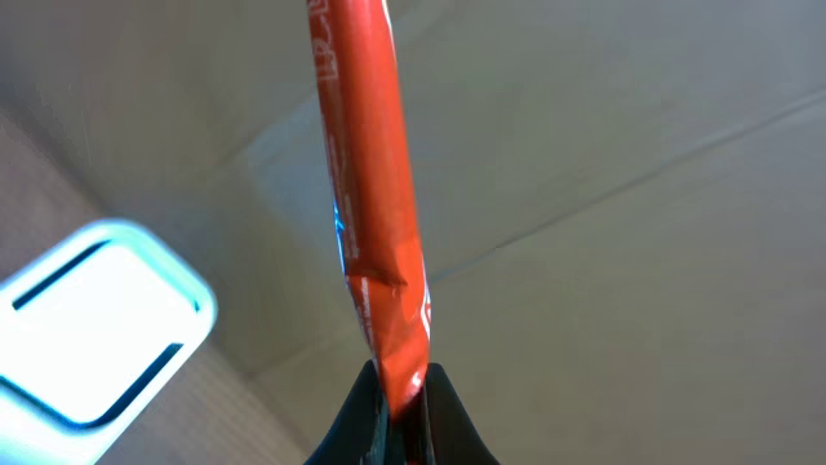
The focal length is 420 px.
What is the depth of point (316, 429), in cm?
36.8
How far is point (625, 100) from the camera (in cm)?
21.3
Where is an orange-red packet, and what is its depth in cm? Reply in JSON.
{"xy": [356, 75], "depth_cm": 6.4}
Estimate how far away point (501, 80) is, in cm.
22.5
